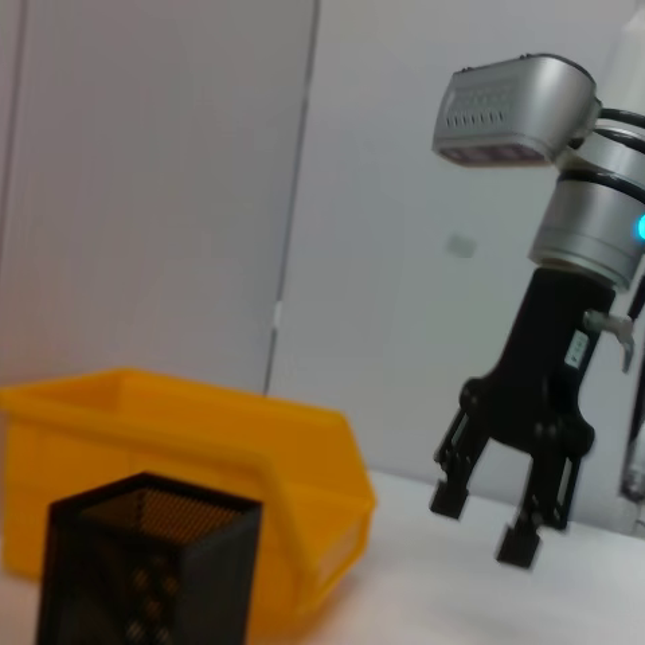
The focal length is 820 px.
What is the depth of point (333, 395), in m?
0.926
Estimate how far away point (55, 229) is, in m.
0.592
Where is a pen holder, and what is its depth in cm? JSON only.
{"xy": [137, 566], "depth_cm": 35.2}
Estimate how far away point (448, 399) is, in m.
0.889
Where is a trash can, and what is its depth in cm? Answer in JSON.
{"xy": [199, 445], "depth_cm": 47.4}
